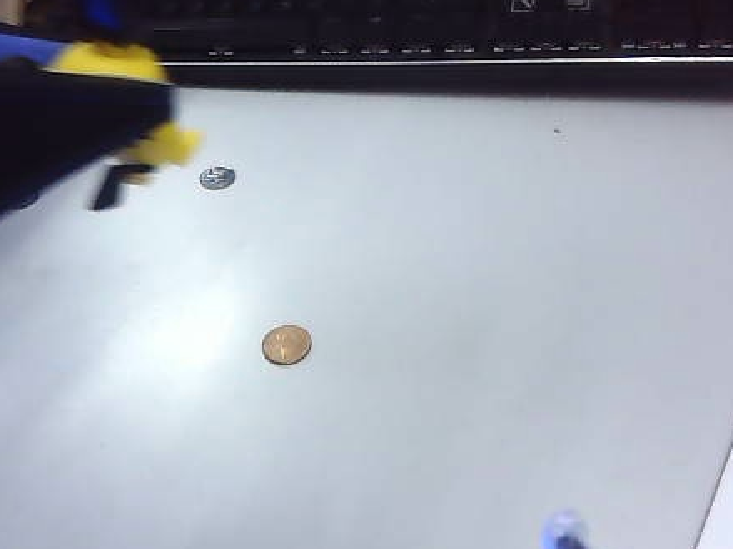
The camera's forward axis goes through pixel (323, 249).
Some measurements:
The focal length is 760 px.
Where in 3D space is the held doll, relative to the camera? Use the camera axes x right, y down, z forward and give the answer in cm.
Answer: -5.9, -5.4, 21.7
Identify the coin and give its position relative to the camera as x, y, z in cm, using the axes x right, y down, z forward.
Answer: -1.6, 3.9, 30.6
